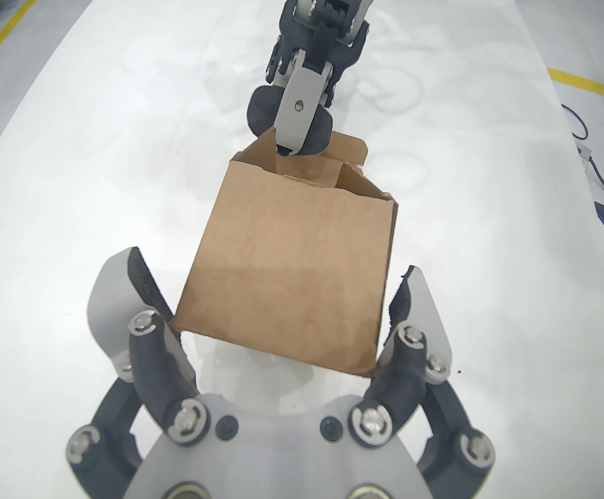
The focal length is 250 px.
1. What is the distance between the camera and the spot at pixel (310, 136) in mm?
167 millimeters
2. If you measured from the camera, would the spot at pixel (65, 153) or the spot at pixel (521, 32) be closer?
the spot at pixel (65, 153)
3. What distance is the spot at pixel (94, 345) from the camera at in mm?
151 millimeters
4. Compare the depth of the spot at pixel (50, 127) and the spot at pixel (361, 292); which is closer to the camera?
the spot at pixel (361, 292)
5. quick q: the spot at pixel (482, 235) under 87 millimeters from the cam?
no
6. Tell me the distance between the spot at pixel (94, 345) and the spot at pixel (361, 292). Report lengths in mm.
181 millimeters
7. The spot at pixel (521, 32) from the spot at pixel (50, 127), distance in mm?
601 millimeters
